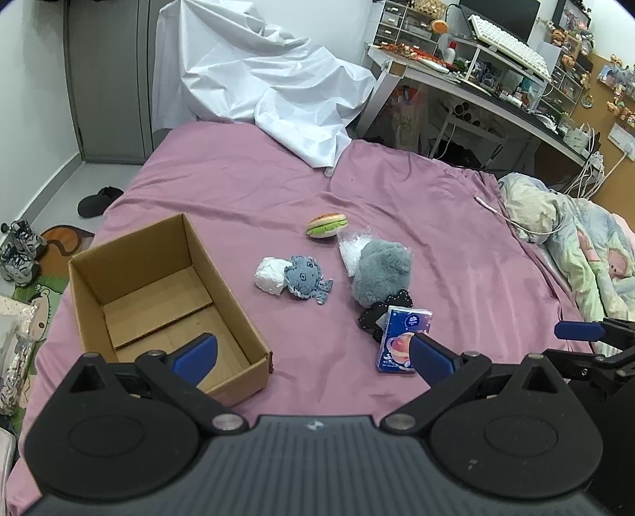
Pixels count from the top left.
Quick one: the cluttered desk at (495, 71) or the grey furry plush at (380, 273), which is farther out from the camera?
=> cluttered desk
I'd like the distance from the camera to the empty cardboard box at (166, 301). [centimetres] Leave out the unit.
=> 33.3
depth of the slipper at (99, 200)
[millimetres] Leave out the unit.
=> 951
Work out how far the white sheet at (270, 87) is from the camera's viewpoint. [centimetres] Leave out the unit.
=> 69.0
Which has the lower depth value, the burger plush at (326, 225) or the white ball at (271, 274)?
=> white ball
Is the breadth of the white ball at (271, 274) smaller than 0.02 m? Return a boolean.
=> false
